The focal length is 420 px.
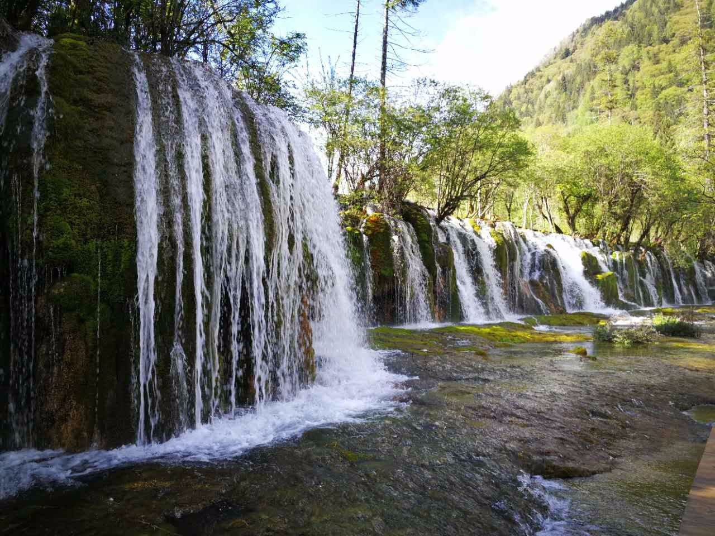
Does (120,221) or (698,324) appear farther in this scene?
(698,324)

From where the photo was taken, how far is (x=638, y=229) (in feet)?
135

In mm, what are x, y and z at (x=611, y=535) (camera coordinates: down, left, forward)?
(1722, -1632, 2676)

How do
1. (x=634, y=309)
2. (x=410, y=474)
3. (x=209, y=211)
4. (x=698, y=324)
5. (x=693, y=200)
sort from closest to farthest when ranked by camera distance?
(x=410, y=474) → (x=209, y=211) → (x=693, y=200) → (x=698, y=324) → (x=634, y=309)

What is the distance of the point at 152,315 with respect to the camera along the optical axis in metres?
4.19

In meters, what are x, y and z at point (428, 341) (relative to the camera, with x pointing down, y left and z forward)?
(1.81, -1.72, 10.16)

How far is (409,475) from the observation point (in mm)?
3428

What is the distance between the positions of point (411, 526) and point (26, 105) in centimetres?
506

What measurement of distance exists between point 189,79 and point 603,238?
1455 inches

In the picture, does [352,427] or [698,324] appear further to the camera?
[698,324]

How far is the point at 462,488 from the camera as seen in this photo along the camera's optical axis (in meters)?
3.22

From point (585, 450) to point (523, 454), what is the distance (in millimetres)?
721

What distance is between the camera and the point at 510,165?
20.1 metres

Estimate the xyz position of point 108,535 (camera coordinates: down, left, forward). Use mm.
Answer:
(1636, 1520, 2543)

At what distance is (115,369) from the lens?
3.96 metres

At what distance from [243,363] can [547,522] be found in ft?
12.0

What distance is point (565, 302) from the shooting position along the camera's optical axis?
75.0ft

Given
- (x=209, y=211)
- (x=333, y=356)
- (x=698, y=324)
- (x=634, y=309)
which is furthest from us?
(x=634, y=309)

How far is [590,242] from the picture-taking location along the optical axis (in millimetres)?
28953

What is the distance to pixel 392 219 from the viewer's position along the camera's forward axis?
15289 mm

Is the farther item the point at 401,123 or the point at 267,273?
the point at 401,123

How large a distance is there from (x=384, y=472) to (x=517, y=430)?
1785 millimetres

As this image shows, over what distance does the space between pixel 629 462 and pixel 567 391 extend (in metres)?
2.33
